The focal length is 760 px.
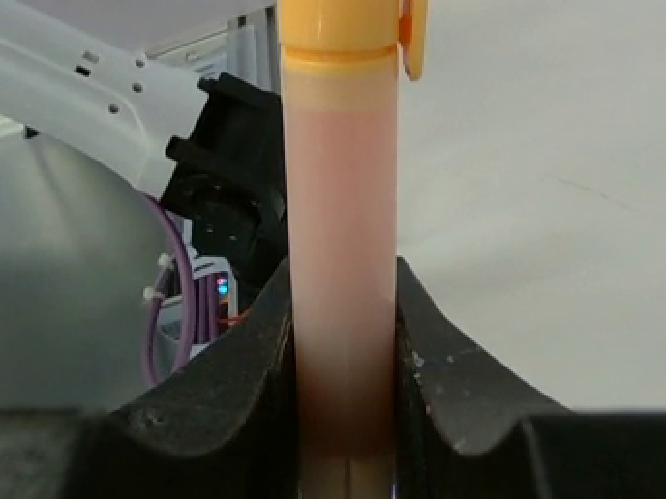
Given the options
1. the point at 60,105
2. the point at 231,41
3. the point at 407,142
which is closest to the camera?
the point at 60,105

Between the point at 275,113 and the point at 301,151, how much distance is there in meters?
0.353

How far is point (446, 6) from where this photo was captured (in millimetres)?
639

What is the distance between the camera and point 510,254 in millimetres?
483

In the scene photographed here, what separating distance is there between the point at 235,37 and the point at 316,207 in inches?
26.11

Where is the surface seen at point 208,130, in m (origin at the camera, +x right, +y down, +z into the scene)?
(-0.069, -0.066, 0.419)

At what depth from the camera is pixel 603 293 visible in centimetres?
44.7

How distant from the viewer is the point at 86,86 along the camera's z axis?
40.0 cm

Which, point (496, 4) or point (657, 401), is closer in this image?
point (657, 401)

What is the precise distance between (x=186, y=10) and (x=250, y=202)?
37.7 cm

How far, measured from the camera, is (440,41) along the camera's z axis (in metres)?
0.616

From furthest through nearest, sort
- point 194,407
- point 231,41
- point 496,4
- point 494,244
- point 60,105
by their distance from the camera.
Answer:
point 231,41, point 496,4, point 494,244, point 60,105, point 194,407

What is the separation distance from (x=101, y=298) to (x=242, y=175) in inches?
9.10

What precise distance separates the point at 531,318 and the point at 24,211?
45.9 centimetres

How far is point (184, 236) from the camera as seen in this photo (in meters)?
0.580

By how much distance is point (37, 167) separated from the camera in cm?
71.0

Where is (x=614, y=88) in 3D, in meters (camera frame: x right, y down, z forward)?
(0.201, -0.115, 0.526)

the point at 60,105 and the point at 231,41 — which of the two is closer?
the point at 60,105

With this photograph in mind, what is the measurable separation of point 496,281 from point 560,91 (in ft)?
0.533

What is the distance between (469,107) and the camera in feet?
1.851

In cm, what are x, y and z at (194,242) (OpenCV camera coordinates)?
(-8.2, -0.5, 45.3)

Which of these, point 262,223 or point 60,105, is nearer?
point 60,105

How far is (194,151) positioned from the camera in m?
0.404
